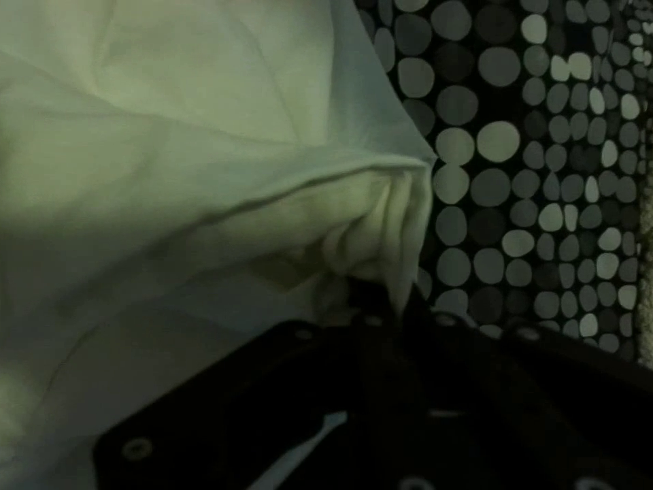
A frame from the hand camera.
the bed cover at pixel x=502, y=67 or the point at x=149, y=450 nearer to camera the point at x=149, y=450
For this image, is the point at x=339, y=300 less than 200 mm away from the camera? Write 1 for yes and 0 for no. 1
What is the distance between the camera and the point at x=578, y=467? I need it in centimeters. ~7.5 cm
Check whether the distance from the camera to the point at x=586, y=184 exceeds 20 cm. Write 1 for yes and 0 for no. 1
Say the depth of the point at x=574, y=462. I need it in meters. ~0.076 m
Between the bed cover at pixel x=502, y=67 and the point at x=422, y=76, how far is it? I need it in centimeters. ~5.8 cm
